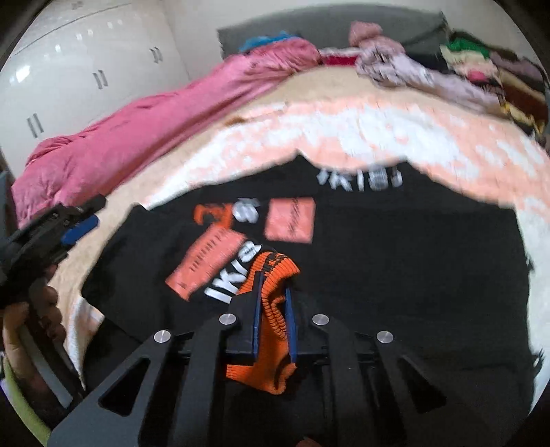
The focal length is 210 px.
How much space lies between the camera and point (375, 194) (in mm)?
192

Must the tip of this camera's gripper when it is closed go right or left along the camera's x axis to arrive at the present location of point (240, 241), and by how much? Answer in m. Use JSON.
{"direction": "left", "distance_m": 0.029}

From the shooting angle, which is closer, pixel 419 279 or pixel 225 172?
pixel 419 279

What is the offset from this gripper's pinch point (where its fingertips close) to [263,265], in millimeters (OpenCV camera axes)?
(-7, -14, -11)

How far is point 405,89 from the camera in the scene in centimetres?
52.6

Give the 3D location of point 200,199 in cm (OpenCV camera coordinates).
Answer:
(-8.8, -3.2, 24.4)

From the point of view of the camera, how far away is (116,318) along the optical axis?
0.471 ft

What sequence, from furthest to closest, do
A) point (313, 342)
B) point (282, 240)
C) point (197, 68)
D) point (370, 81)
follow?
point (197, 68) → point (370, 81) → point (282, 240) → point (313, 342)

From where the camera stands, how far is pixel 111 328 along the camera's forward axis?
0.145 metres

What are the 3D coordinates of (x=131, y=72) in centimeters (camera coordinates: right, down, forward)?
(-153.8, -166.1, 141.6)

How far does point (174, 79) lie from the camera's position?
78.23 inches

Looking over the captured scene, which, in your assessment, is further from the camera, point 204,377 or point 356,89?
point 356,89

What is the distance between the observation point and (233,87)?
0.637m

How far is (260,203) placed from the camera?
0.699ft

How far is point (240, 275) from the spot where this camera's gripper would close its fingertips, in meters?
0.036

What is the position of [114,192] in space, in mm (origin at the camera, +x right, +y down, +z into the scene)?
(-428, -92, 446)

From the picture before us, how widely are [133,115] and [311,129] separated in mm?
629

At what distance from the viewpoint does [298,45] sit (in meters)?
1.067

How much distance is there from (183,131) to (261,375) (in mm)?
634

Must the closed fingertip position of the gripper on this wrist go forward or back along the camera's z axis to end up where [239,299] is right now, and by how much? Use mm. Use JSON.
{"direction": "back", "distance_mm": 38}

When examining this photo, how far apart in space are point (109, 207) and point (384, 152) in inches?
22.37

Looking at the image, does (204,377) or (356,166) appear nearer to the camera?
(204,377)

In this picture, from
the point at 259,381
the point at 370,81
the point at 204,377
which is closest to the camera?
the point at 204,377

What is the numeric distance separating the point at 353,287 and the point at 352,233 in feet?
0.164

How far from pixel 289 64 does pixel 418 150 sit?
1110 mm

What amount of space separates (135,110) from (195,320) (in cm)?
97.4

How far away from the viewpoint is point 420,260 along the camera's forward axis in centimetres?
13.8
